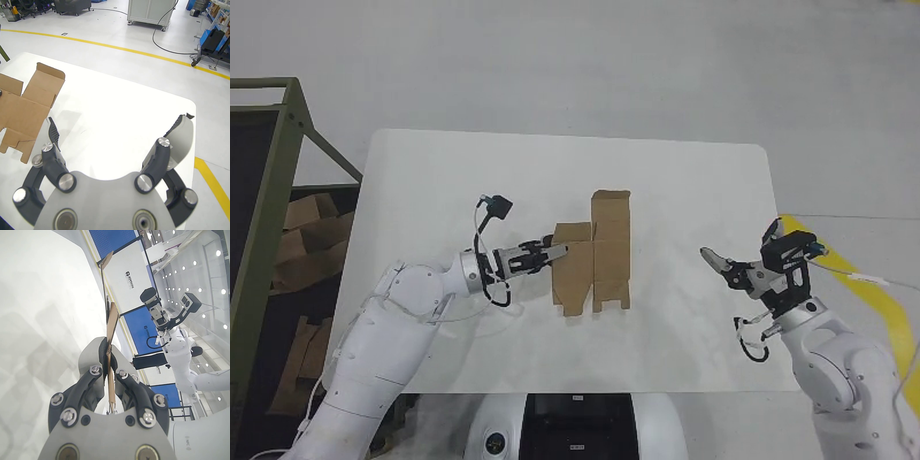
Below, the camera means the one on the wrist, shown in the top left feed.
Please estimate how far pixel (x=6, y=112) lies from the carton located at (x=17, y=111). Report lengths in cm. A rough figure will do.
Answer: 3 cm
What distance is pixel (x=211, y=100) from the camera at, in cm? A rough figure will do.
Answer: 122 cm
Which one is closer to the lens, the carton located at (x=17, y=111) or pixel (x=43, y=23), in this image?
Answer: The carton located at (x=17, y=111)
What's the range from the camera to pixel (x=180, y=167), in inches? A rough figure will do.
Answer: 12 in
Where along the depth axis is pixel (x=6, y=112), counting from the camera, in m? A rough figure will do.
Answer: 0.23 m
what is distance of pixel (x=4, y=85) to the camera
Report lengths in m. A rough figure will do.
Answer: 0.24 m
